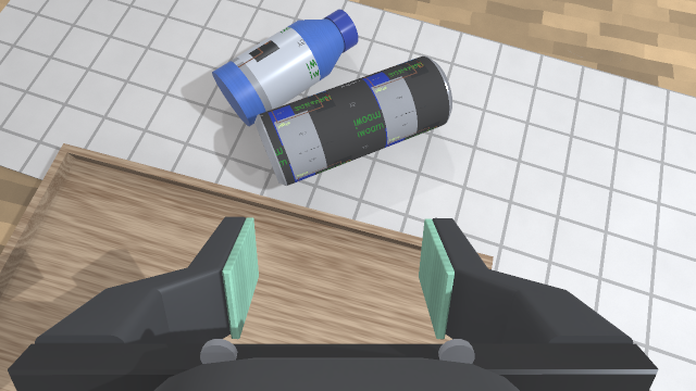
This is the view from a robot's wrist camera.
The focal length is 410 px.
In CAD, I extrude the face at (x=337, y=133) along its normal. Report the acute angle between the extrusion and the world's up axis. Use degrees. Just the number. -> 36
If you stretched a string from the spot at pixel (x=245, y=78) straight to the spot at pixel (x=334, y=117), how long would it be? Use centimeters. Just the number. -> 7
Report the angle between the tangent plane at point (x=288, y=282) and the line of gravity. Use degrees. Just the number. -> 90
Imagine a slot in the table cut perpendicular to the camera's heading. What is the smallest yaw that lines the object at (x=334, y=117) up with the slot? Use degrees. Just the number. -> 23
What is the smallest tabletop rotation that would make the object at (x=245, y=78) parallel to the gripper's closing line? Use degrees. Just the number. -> 39
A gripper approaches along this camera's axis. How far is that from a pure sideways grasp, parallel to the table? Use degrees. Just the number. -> 71
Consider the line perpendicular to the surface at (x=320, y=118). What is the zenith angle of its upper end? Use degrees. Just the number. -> 8
